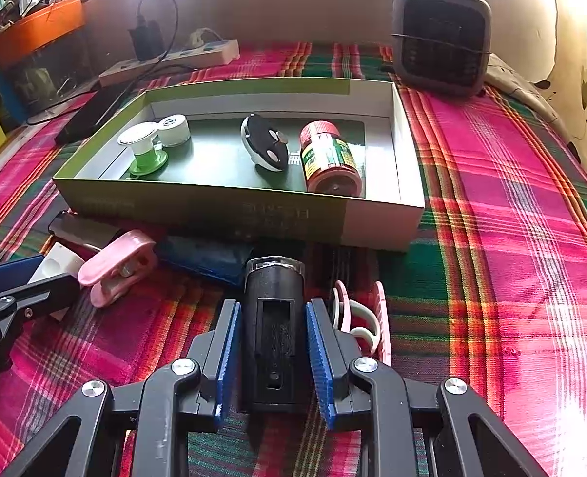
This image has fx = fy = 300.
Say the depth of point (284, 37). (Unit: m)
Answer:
~0.448 m
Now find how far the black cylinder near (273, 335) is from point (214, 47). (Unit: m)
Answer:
~0.454 m
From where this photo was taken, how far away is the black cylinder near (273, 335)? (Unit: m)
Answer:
~0.108 m
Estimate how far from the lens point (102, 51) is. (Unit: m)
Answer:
~0.474 m
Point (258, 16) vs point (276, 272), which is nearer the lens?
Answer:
point (276, 272)
